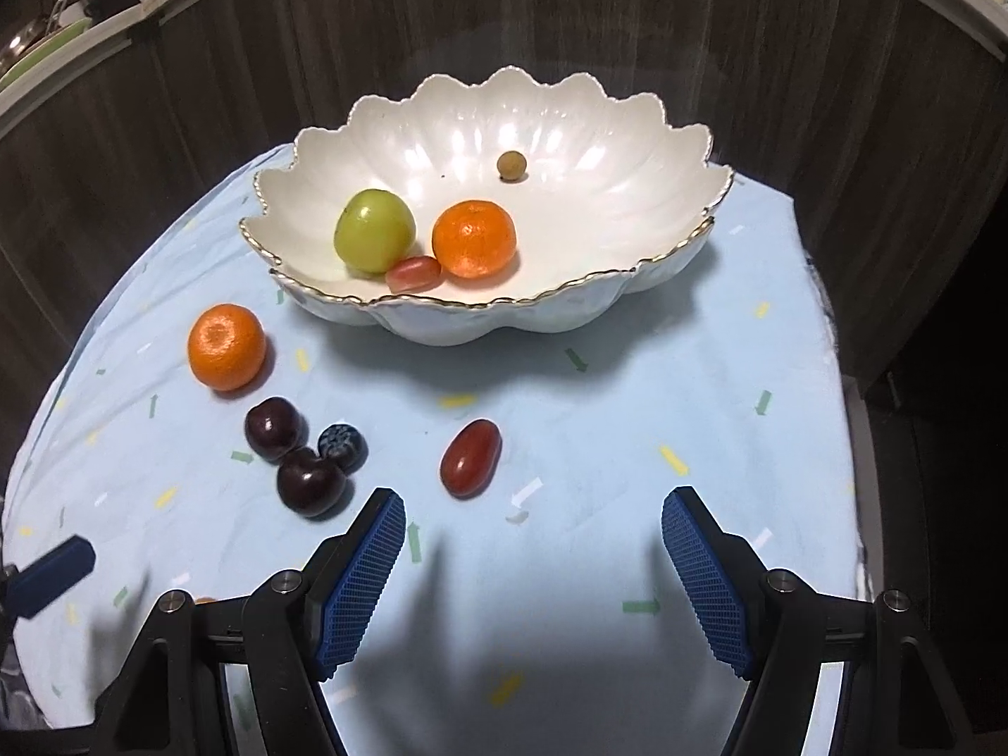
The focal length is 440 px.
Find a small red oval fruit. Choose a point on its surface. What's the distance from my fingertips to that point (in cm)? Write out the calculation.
Where the fingertips would meet: at (535, 498), depth ≈ 12.9 cm
Small red oval fruit: at (414, 273), depth ≈ 22.2 cm
Ahead = object depth − fingertip depth = 22.2 − 12.9 = 9.3 cm
Right of the fingertips ≈ -6.4 cm
Down from the fingertips ≈ -9.2 cm
Total distance = √(ahead² + right² + down²) = √(9.3² + (-6.4)² + (-9.2)²) = 14.6 cm
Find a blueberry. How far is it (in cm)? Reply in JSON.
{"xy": [341, 445], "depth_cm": 16.9}
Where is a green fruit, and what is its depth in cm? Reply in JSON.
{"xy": [373, 230], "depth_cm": 21.0}
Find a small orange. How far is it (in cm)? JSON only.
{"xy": [473, 238], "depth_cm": 21.1}
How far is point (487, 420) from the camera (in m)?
0.189
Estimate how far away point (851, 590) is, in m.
0.126
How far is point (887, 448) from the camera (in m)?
0.531
